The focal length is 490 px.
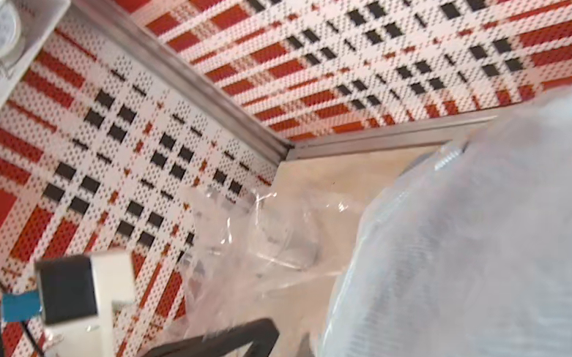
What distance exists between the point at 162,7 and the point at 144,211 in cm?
27.9

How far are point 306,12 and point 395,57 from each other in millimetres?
123

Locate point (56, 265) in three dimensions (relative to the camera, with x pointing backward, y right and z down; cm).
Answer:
(-28.9, -12.0, 4.5)

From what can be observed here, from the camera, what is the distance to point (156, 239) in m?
0.82

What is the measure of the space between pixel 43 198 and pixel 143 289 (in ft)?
0.60

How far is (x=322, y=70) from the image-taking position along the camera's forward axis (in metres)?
0.72

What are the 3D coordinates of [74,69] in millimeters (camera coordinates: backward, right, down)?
(-759, -282, -137)

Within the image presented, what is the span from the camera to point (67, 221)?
739mm

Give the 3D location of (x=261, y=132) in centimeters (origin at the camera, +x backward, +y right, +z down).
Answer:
(-92.5, -3.5, -7.6)

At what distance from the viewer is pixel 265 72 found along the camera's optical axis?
2.548ft

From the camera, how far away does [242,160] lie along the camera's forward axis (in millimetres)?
928

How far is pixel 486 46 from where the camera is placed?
55.8 cm

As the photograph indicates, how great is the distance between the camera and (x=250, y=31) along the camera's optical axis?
70.1 centimetres

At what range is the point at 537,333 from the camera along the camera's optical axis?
52 millimetres

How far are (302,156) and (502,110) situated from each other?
0.38 m

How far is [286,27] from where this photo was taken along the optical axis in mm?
668
